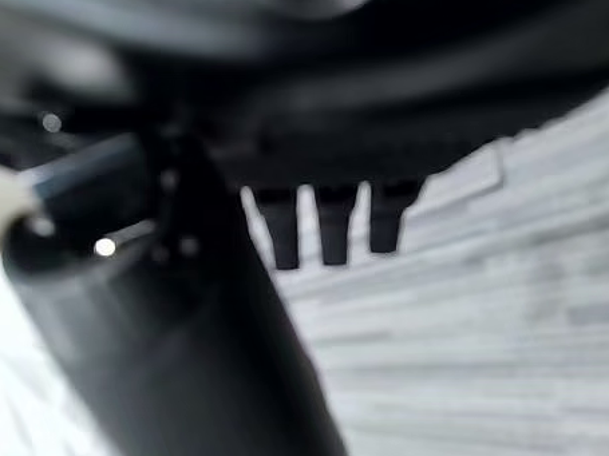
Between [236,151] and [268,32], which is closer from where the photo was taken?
[268,32]

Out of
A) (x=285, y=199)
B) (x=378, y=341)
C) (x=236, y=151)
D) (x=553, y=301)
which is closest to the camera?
(x=236, y=151)

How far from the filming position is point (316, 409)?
89 millimetres

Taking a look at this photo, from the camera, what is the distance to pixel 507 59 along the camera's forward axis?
0.059m

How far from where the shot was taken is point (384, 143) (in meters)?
0.074

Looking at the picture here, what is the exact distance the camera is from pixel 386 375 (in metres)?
0.676

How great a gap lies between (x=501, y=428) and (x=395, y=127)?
604 millimetres

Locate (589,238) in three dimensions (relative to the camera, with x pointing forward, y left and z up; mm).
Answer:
(455, -335, -12)

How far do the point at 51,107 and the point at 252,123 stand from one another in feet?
0.089

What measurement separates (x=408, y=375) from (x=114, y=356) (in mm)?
650

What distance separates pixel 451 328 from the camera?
584mm

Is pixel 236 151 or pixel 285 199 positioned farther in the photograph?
pixel 285 199

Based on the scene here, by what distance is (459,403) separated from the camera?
22.58 inches

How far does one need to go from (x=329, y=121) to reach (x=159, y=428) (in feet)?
0.196

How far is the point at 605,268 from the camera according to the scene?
1.447 feet

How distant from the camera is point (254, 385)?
0.075 m

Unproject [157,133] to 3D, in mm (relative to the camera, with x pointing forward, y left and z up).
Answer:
(63, 22, 14)

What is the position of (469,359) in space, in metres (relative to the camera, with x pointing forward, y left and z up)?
(0.563, -0.240, -0.191)

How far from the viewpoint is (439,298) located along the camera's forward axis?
600mm

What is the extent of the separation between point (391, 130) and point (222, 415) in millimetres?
59

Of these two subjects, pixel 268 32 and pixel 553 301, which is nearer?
pixel 268 32

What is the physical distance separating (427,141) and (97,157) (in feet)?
0.178

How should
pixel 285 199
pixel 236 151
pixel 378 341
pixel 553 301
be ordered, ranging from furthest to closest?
pixel 378 341 > pixel 553 301 > pixel 285 199 > pixel 236 151
